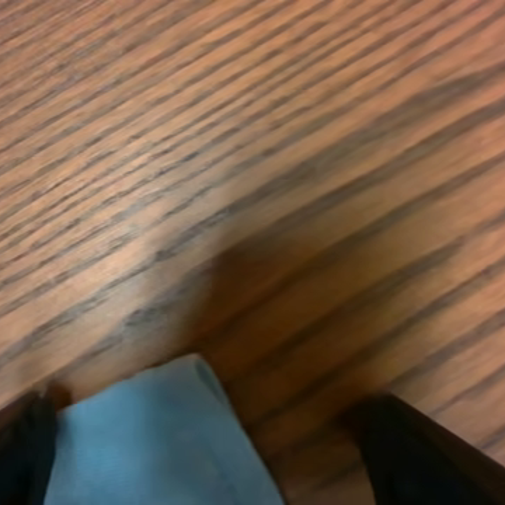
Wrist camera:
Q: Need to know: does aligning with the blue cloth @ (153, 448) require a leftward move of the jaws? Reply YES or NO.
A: YES
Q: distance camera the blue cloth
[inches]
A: The distance between the camera and the blue cloth comes out to 3.8 in.
